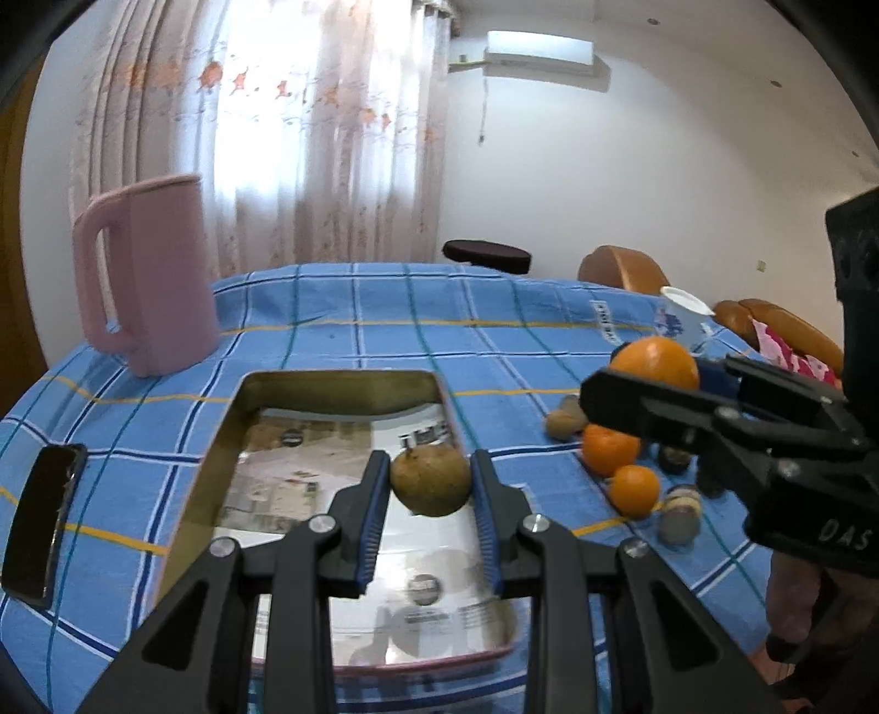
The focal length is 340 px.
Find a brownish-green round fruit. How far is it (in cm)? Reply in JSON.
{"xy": [432, 484], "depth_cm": 10.3}
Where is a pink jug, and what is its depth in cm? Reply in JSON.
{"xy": [149, 280], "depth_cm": 24.2}
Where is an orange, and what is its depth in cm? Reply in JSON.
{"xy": [657, 360], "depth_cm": 9.2}
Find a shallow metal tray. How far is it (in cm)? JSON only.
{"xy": [341, 382], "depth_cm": 24.4}
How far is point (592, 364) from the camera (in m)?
0.388
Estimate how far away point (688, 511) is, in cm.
16.0
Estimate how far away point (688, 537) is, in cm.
16.0
